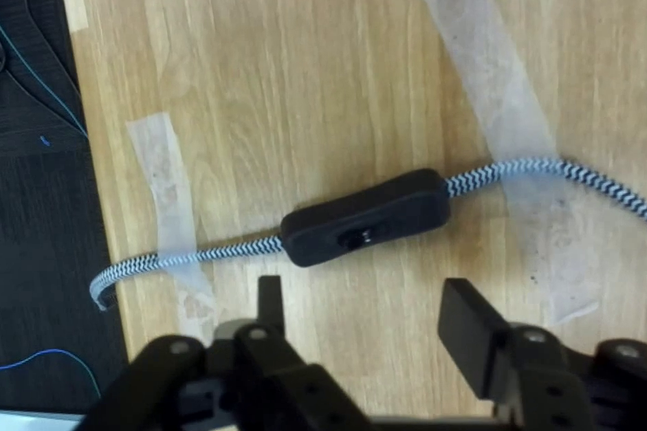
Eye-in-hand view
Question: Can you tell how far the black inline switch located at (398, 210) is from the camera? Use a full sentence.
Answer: The estimated depth of the black inline switch located at (398, 210) from the camera is 16.2cm.

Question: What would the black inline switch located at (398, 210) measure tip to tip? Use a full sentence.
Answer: In real life, the black inline switch located at (398, 210) is about 5.6cm long.

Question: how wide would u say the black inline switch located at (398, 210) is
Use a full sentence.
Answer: The estimated width of the black inline switch located at (398, 210) is 1.8cm.

